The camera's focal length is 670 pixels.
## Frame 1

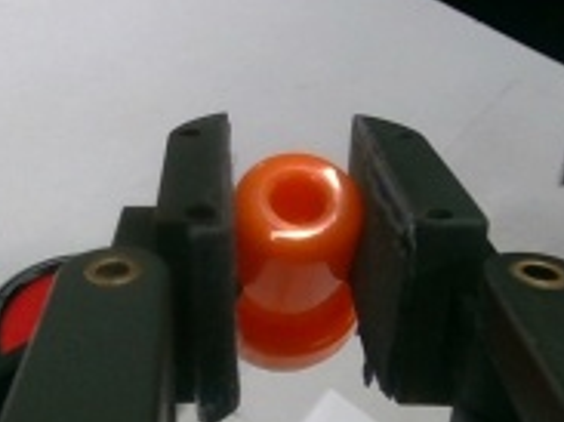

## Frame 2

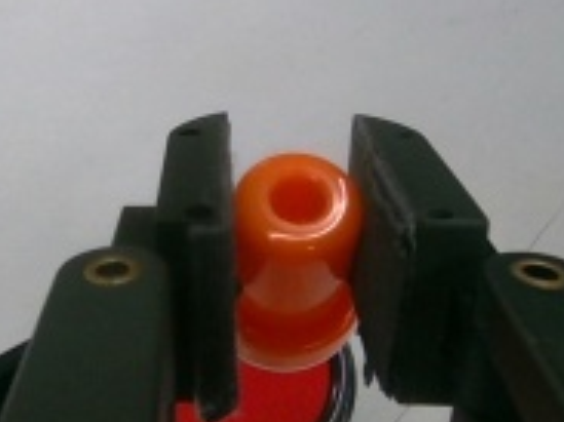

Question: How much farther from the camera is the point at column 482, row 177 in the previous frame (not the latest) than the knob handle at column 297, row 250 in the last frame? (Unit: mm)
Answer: 266 mm

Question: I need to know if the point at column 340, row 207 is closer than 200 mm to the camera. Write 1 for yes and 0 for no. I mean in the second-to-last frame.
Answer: 1

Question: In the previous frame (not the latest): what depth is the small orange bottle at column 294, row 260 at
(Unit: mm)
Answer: About 94 mm

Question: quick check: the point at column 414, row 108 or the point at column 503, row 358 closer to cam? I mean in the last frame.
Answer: The point at column 503, row 358

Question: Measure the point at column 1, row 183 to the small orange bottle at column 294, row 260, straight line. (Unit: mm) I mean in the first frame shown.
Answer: About 205 mm

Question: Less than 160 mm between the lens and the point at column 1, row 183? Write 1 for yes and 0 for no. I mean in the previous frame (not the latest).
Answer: 0

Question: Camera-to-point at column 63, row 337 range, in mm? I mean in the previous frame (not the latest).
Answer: About 61 mm

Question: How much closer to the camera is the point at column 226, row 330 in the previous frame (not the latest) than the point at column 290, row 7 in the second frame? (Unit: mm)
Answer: 217 mm

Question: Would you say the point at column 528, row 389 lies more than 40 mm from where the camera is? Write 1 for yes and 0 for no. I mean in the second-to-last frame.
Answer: 1

